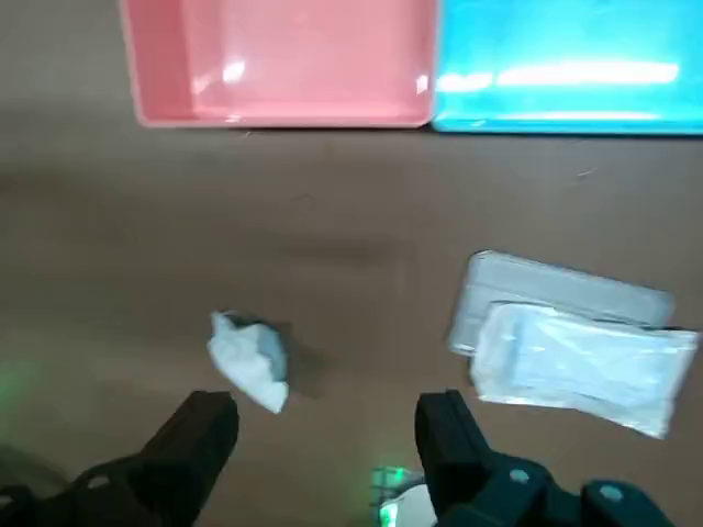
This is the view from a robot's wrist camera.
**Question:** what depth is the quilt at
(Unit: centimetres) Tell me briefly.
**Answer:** I can't answer that: there isn't a quilt in the photo.

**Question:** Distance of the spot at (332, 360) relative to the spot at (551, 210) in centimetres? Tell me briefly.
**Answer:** 36.4 centimetres

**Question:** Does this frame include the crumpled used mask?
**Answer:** yes

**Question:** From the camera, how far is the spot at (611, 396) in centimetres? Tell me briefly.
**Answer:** Depth: 52.0 centimetres.

